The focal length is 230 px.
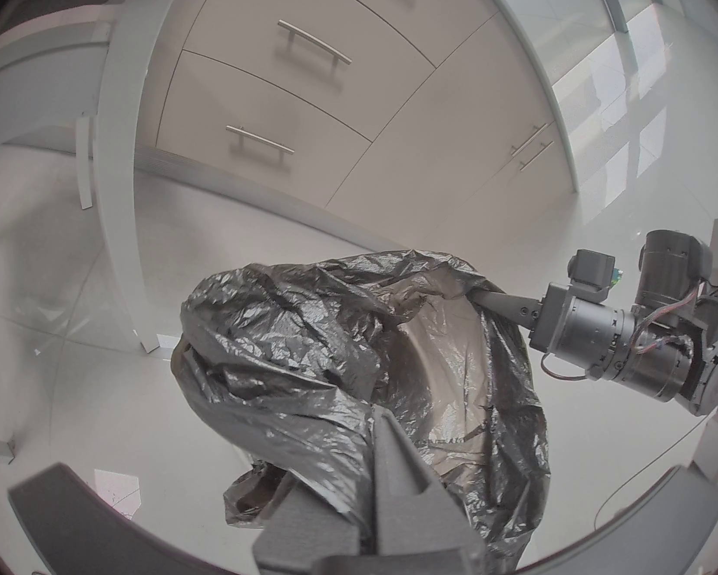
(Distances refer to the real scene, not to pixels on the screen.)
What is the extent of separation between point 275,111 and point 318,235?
397 millimetres

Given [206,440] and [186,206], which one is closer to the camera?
[206,440]

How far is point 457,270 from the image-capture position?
207 mm

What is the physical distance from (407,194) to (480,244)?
1.519 feet

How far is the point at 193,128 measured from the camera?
35.2 cm

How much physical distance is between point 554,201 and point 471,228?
417 millimetres

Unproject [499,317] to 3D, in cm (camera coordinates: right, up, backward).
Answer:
(13.8, -2.9, -19.7)

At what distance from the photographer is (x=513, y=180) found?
24.41 inches

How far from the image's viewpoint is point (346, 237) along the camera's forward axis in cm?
79.3

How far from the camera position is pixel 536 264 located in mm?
788

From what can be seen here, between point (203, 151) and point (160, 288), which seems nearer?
point (160, 288)

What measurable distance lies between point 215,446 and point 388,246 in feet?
2.515

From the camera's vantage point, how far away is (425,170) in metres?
0.564

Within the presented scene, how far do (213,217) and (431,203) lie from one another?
24.60 inches

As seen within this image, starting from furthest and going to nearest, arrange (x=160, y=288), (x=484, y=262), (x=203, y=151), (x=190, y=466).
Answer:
1. (x=484, y=262)
2. (x=203, y=151)
3. (x=160, y=288)
4. (x=190, y=466)

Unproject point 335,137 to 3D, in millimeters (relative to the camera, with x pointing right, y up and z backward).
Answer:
(-54, 341, -456)

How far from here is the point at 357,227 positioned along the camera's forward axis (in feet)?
2.289

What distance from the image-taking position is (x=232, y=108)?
348 mm

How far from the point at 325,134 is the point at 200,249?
1.231 feet

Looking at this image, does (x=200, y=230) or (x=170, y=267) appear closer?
(x=170, y=267)

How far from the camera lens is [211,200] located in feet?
1.723

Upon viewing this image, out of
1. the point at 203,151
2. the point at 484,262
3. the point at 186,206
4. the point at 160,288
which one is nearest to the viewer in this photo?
the point at 160,288

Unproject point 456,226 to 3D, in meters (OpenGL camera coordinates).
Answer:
(0.354, 0.225, -0.768)
